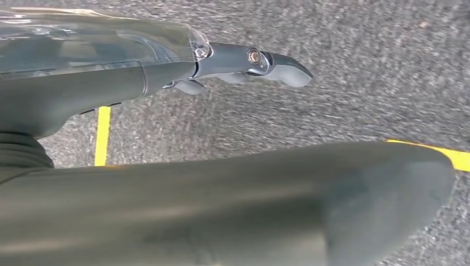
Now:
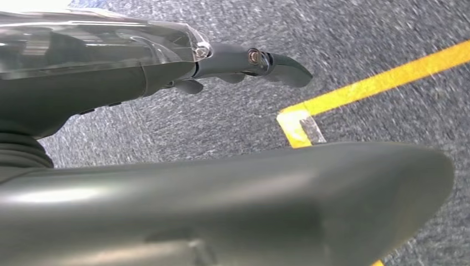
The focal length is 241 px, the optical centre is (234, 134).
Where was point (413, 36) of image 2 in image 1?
out of view
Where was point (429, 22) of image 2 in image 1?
out of view
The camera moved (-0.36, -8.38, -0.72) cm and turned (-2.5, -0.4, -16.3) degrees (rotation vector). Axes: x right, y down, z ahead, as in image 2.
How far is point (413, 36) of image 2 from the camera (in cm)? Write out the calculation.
Same point in image 1: out of view, so can't triangulate
Estimated depth ≈ 30.1 cm
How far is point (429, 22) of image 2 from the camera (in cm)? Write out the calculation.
Same point in image 1: out of view, so can't triangulate
Estimated depth ≈ 29.4 cm
